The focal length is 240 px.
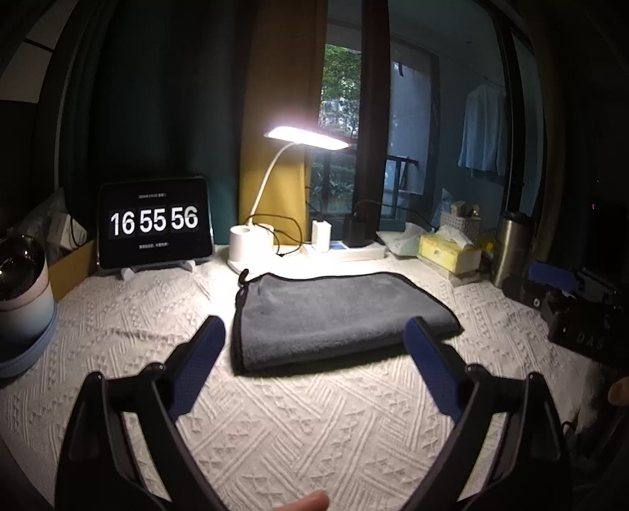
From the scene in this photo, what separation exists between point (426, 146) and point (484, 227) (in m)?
0.974

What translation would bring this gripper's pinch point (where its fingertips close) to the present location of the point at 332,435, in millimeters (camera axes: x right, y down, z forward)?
(16, 113, 24)

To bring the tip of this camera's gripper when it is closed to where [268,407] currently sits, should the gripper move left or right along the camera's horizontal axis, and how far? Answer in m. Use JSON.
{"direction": "left", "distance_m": 0.039}

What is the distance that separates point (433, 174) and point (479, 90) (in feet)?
3.349

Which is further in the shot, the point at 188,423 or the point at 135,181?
the point at 135,181

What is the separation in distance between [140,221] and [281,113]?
35.1 centimetres

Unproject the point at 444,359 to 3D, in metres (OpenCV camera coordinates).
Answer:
(0.049, 0.039, 0.074)

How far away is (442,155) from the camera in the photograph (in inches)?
77.90

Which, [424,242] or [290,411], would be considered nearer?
[290,411]

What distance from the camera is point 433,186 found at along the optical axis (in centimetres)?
215.3

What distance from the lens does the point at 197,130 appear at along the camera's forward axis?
41.4 cm

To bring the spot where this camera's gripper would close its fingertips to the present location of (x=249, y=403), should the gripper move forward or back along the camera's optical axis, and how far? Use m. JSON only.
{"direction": "forward", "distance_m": 0.049}

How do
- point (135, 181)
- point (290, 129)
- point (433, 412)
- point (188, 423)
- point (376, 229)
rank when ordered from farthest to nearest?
point (376, 229) > point (135, 181) > point (290, 129) > point (433, 412) > point (188, 423)

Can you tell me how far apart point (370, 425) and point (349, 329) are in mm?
112

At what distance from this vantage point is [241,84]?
39.0 centimetres

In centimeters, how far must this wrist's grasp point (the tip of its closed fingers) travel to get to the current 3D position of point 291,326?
16.2

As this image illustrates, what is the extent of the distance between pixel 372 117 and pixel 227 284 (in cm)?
57.3

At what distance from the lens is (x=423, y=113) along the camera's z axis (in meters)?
1.962

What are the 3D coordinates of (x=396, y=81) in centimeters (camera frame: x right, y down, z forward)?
(99.1, -203.1, 217.0)

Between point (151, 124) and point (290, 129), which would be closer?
point (290, 129)

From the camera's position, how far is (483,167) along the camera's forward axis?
1.430 metres

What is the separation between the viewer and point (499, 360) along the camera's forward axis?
21.8 cm

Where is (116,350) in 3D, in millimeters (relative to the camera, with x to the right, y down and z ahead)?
(-225, 111, 193)

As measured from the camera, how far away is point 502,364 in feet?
0.690

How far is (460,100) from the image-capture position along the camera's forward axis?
159.6cm

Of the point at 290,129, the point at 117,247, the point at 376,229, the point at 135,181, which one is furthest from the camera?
the point at 376,229

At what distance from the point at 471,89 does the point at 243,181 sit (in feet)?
7.498
